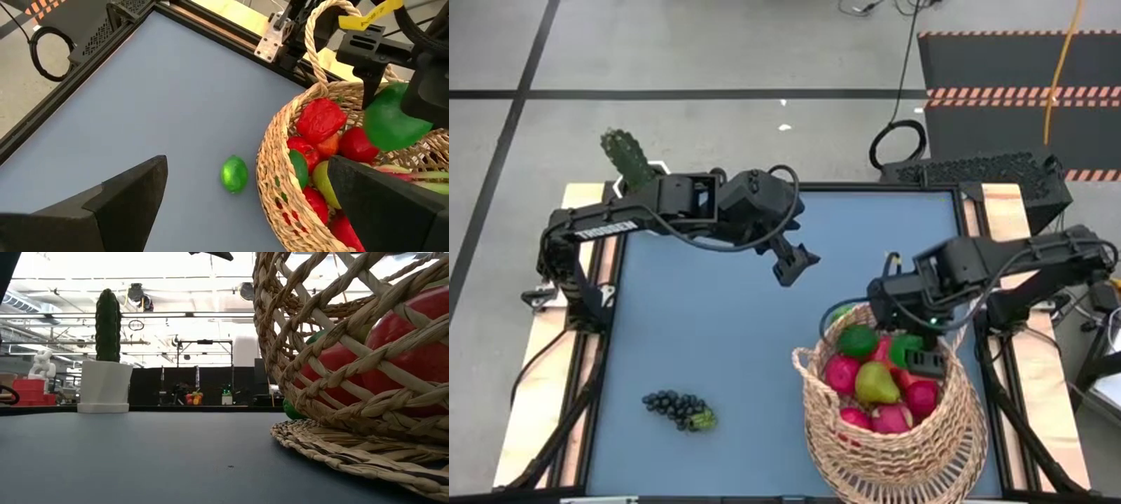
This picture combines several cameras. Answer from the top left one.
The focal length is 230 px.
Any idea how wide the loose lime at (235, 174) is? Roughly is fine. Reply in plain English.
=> Approximately 2 inches.
